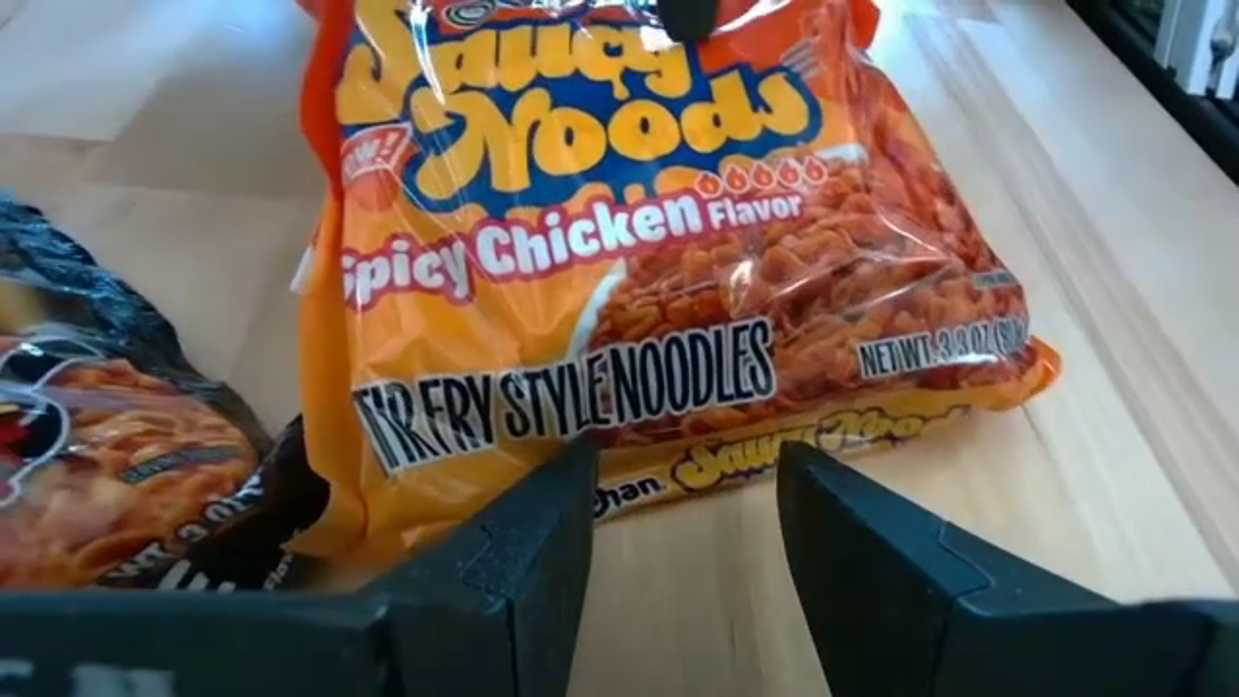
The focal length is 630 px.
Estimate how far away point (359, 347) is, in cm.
9.3
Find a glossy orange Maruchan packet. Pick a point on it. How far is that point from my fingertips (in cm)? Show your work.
Where the fingertips would meet: at (683, 465), depth ≈ 11.0 cm
Glossy orange Maruchan packet: at (651, 254), depth ≈ 10.0 cm
Ahead = object depth − fingertip depth = 10.0 − 11.0 = -1.0 cm
Right of the fingertips ≈ -0.6 cm
Down from the fingertips ≈ -3.5 cm
Straight-line distance = √(ahead² + right² + down²) = √((-1.0)² + (-0.6)² + (-3.5)²) = 3.7 cm
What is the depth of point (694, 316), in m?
0.10
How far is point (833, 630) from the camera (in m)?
0.08
